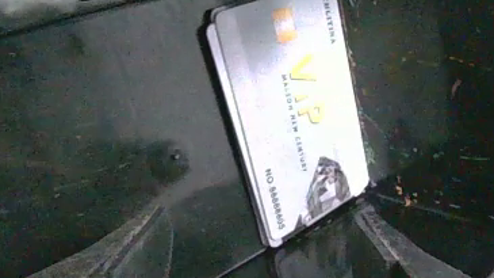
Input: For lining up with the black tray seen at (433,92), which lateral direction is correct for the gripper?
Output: right
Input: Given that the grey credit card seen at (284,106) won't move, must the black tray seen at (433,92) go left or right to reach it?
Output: left
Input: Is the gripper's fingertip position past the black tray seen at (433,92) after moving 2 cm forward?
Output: no
